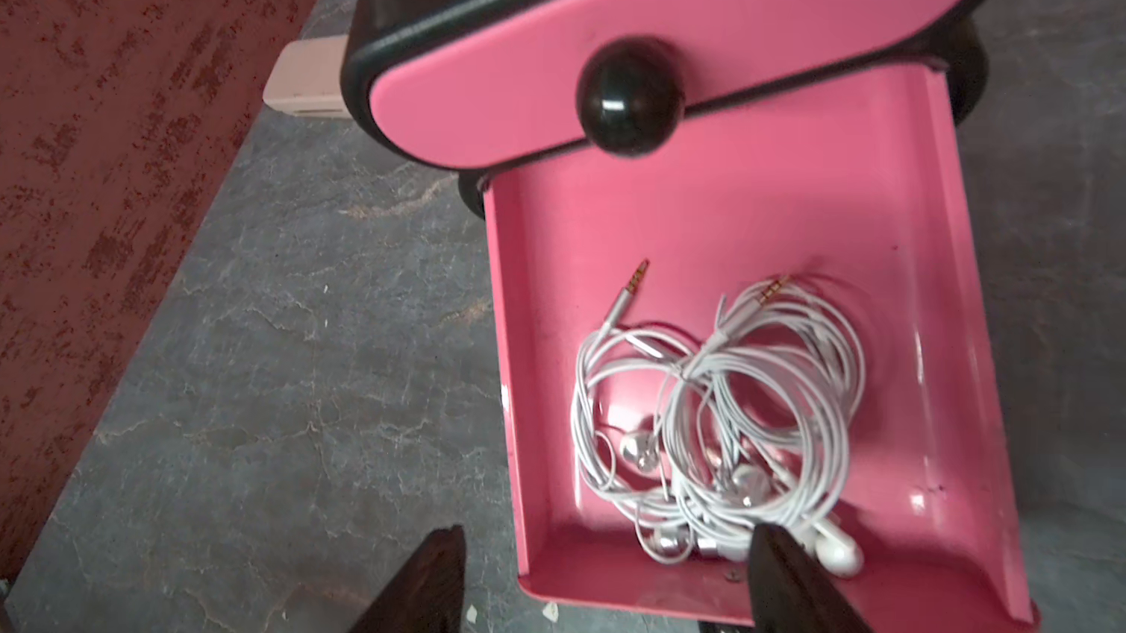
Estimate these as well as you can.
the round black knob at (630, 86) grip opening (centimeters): 2.8
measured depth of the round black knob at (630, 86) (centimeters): 13.0
